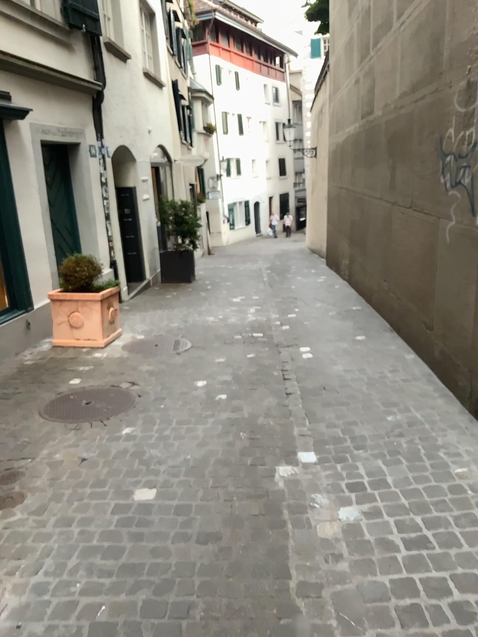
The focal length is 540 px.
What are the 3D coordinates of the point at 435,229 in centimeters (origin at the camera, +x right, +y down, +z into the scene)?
(146, -66, 400)

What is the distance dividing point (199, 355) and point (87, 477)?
221 centimetres

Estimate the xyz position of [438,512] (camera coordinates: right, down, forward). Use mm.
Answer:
(896, 887, 2422)

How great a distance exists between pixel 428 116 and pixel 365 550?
3.37 meters

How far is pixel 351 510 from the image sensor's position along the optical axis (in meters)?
2.49

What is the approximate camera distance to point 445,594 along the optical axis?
6.43 ft

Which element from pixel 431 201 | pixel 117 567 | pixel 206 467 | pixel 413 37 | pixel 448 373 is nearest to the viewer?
pixel 117 567

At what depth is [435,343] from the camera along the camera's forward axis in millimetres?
3963

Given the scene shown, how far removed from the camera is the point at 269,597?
6.52ft

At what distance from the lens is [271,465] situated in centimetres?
294

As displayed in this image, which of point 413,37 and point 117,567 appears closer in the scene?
point 117,567

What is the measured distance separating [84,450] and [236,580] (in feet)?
4.74

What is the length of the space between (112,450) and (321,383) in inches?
67.7

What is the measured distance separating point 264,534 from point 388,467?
85 cm

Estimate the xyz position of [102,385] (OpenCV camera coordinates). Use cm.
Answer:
(-111, 55, 430)

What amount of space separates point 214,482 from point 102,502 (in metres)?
0.56

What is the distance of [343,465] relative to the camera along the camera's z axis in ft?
9.49

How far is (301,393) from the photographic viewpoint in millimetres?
3969

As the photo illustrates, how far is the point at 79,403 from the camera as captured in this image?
3.93 m

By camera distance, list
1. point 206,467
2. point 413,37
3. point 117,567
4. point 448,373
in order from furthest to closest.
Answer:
point 413,37, point 448,373, point 206,467, point 117,567

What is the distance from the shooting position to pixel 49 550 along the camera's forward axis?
2285mm

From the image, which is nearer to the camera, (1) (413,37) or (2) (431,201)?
(2) (431,201)
